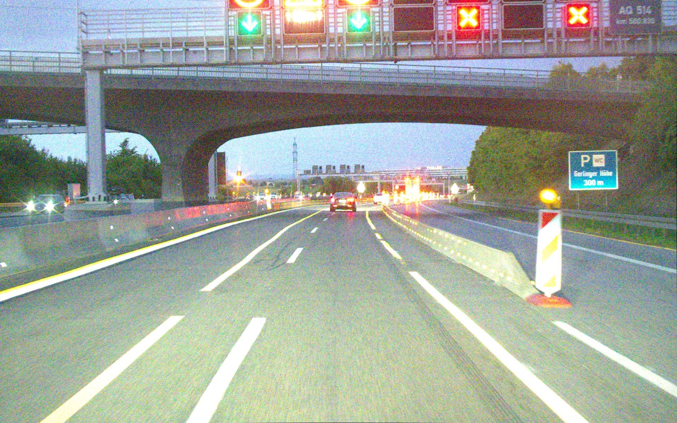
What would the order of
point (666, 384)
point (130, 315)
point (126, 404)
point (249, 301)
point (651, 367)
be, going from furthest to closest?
point (249, 301) > point (130, 315) > point (651, 367) > point (666, 384) > point (126, 404)

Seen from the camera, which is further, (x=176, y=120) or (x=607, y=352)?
(x=176, y=120)

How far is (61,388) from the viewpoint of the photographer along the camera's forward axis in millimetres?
9430

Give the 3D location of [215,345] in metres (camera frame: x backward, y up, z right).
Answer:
(-12.15, -1.38, -1.21)

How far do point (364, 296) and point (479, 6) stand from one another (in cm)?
2361

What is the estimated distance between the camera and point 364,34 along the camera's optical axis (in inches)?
1565

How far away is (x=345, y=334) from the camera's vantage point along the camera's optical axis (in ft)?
42.6

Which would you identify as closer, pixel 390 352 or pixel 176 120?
pixel 390 352

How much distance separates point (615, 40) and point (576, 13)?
1587 millimetres

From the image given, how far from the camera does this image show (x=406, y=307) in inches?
633

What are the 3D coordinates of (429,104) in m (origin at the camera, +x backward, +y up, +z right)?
(-73.44, 6.20, 5.68)

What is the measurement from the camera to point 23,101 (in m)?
63.1

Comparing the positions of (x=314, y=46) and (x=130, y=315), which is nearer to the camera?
(x=130, y=315)

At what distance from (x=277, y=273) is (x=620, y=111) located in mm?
61085

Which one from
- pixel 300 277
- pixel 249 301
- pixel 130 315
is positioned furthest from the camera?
pixel 300 277

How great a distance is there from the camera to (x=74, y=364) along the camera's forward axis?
10773 mm

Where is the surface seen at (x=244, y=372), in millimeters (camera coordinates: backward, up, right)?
(-10348, -1404, -785)

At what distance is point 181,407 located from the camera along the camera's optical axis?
8699 millimetres

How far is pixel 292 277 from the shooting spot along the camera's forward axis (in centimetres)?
2142

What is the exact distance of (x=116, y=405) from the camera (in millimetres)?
8756

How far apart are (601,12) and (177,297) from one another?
25950 mm

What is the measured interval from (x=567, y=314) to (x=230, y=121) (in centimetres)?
5348

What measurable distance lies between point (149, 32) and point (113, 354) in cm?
3087
